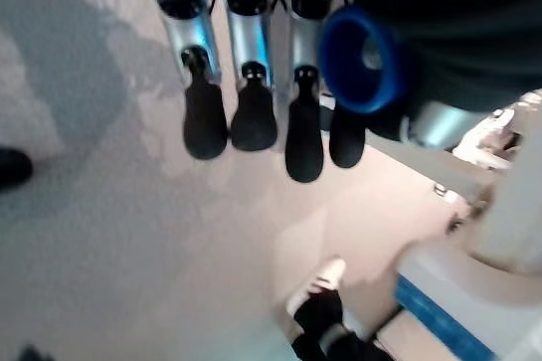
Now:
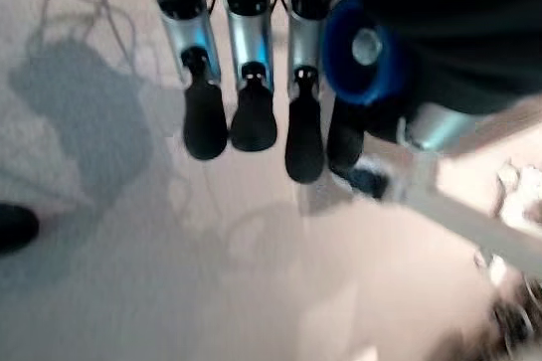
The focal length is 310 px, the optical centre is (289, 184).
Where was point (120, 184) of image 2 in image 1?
[102, 126]
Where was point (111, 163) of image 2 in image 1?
[91, 107]
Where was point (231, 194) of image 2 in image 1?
hidden
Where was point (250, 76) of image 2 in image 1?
on the gripper
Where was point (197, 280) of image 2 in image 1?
[181, 209]
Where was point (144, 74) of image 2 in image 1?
[111, 18]
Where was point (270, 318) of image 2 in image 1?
[248, 239]
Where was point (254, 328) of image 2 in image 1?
[235, 247]
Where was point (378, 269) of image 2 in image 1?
[344, 195]
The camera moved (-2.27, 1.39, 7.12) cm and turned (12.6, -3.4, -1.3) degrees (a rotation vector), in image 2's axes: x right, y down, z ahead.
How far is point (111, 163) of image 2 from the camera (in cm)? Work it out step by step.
Same point in image 1: (91, 107)
Lens distortion: small
Without the rotation = (91, 107) rotated by (-12.6, 3.4, 1.3) degrees = (122, 174)
Disparity in x = 122 − 111 = 11 px
Pixels from centre = 122 − 289 = -167 px
Depth = (focal length × move right − pixels from centre × move ahead) ÷ disparity = (310 × (-2.27) − (-167) × 7.12) ÷ 11 = (-703.7 − (-1189.04)) ÷ 11 = 485.34 ÷ 11 = 44.1 cm
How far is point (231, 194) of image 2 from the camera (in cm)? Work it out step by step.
Same point in image 1: hidden, so can't triangulate
Depth ≈ 55.6 cm
